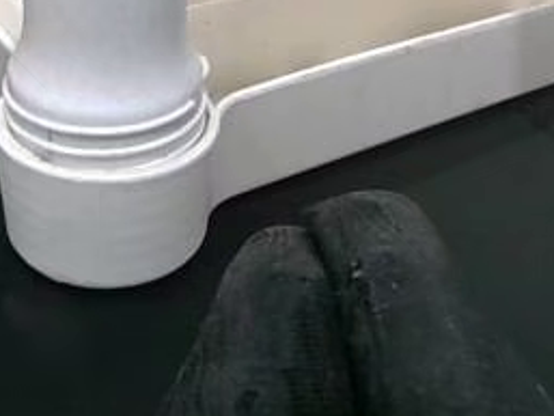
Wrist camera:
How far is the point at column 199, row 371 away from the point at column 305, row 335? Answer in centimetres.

0.9 centimetres.

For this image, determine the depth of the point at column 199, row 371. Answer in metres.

0.071 metres.

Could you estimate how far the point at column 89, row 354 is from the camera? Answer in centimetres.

21.0 centimetres.

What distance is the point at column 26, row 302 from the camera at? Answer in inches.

8.7 inches.

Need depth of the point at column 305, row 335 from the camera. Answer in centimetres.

7.0 centimetres.

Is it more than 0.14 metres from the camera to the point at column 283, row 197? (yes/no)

Yes.

